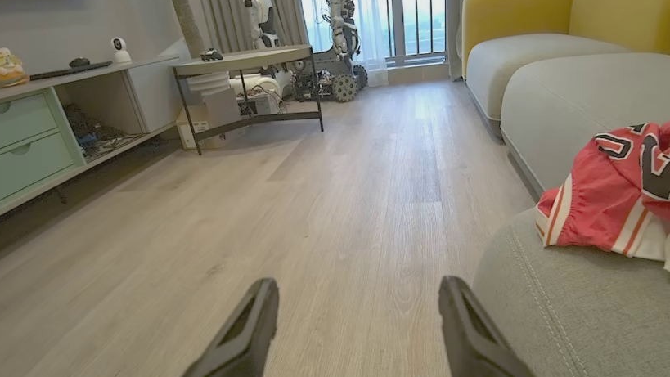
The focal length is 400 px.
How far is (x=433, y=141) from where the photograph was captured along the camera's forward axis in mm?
1978

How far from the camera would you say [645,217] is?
13.10 inches

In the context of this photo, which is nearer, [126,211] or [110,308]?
[110,308]

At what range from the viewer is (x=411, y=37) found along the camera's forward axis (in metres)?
3.792

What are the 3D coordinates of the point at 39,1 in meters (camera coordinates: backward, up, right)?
(-2.118, 0.917, -1.450)

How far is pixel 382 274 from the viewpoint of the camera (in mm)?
1008

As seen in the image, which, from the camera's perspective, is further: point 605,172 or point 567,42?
point 567,42

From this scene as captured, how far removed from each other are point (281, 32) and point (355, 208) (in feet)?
8.972

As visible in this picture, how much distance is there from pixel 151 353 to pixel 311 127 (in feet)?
6.207

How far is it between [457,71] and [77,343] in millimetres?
3286

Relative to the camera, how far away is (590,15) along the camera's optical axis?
215.4 cm

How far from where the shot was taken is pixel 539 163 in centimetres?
109.9

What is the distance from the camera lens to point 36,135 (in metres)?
1.586

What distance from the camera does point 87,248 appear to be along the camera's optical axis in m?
1.426

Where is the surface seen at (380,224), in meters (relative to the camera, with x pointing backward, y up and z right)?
(-1.262, -0.116, 0.144)

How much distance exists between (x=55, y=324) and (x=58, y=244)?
0.581m

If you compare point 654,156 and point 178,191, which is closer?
point 654,156

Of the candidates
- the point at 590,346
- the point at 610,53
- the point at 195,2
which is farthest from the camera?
the point at 195,2

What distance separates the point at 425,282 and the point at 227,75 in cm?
194.5

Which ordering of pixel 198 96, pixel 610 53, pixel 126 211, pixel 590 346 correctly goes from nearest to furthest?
pixel 590 346 → pixel 610 53 → pixel 126 211 → pixel 198 96

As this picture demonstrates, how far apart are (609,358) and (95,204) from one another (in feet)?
6.575

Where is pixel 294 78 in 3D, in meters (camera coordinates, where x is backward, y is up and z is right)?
(-3.550, 0.919, -0.339)

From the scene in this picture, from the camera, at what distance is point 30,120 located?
5.131 feet
